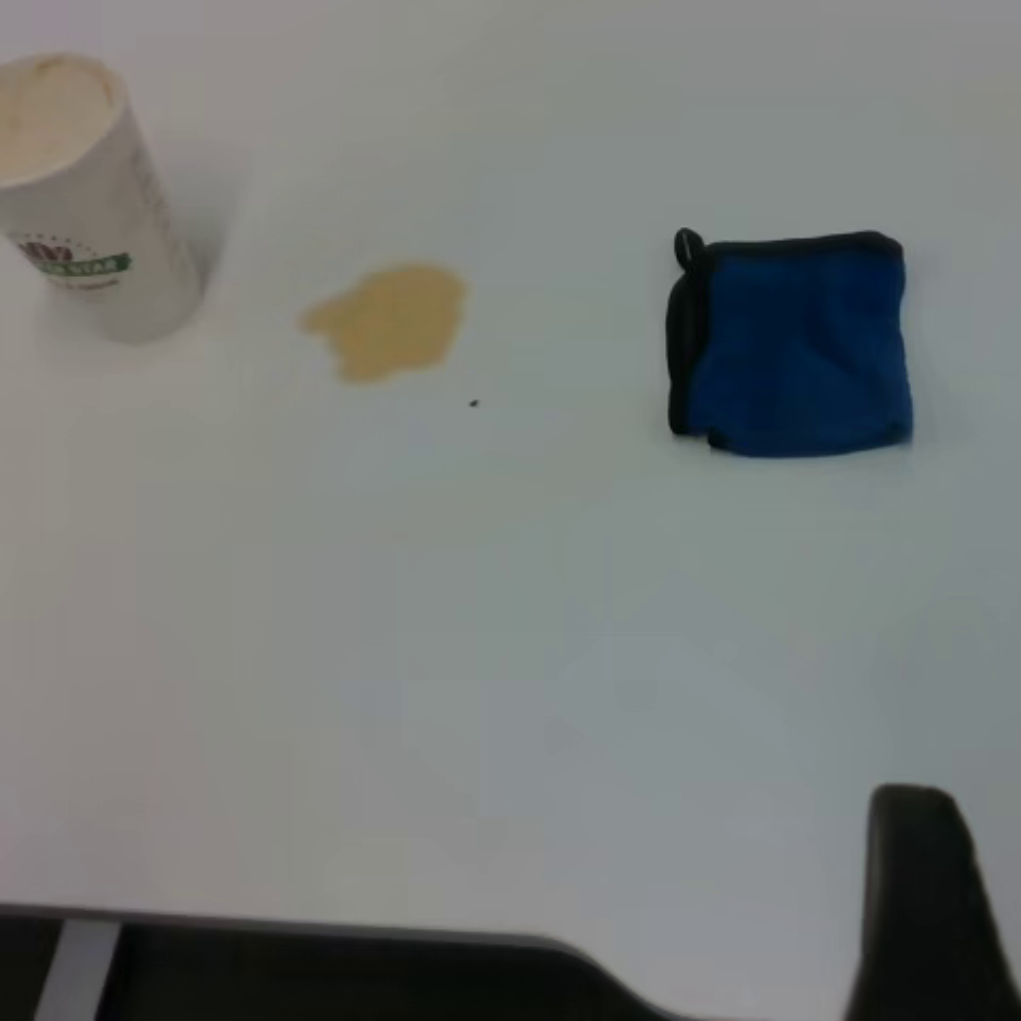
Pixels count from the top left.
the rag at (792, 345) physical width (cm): 10.8
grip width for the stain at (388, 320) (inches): 3.0
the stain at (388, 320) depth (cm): 64.5
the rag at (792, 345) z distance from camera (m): 0.594
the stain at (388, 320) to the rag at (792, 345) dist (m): 0.204
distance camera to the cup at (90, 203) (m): 0.554
